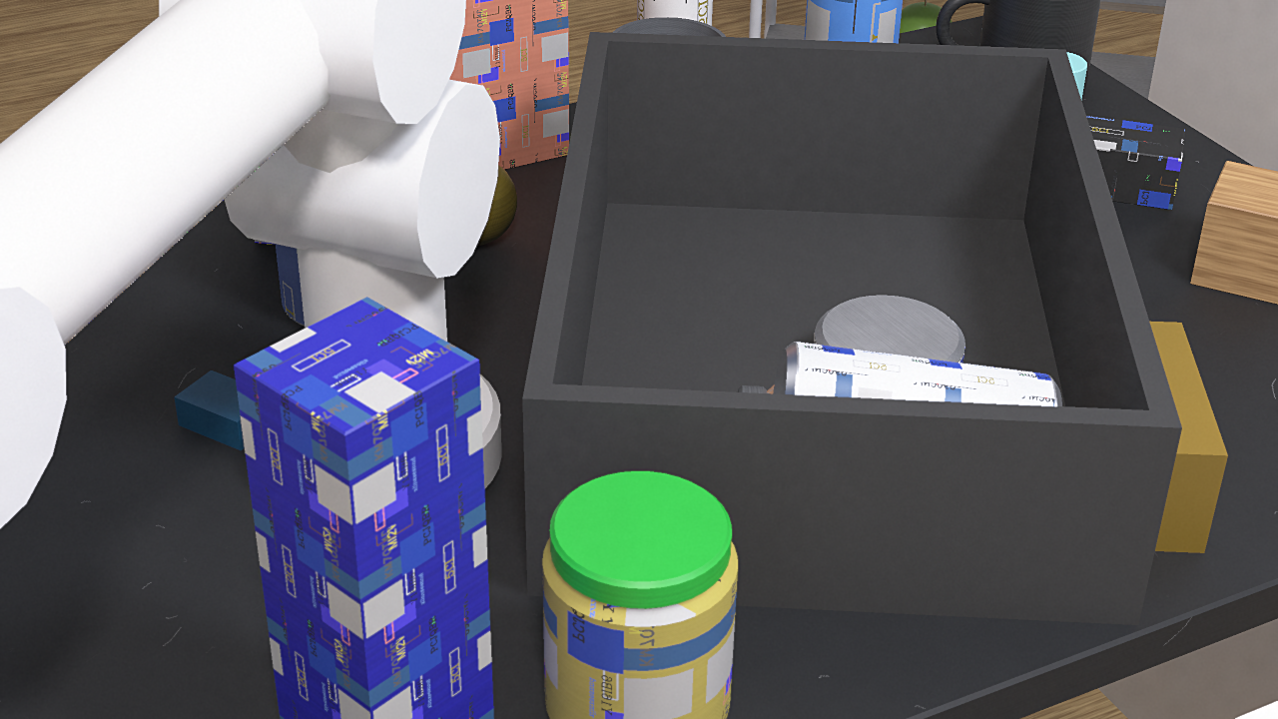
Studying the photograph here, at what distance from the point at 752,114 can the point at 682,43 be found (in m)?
0.066

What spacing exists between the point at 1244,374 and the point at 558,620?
1.629 feet

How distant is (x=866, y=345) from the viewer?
104.8cm

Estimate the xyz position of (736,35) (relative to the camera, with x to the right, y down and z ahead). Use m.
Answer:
(0.171, -0.568, 3.291)

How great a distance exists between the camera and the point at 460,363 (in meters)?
0.716

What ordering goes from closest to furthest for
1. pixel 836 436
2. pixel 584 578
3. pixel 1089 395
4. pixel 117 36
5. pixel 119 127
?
pixel 119 127 < pixel 584 578 < pixel 836 436 < pixel 1089 395 < pixel 117 36

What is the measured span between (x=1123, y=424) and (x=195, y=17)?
1.456 feet

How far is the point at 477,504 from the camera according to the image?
0.756 m

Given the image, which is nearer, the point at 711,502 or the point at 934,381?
the point at 711,502

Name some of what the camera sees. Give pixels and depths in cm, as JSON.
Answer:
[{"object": "jar", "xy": [639, 601], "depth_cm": 77.9}]

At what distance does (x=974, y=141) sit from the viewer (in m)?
1.205

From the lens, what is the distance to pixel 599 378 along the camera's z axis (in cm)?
107.8

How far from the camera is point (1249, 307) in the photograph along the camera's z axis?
1.157 meters

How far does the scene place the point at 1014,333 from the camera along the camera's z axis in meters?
1.124

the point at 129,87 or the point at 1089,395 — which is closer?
the point at 129,87

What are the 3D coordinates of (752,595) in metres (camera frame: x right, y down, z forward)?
(0.056, 0.116, 0.921)

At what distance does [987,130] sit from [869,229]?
0.323 ft

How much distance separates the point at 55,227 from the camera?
69.6cm
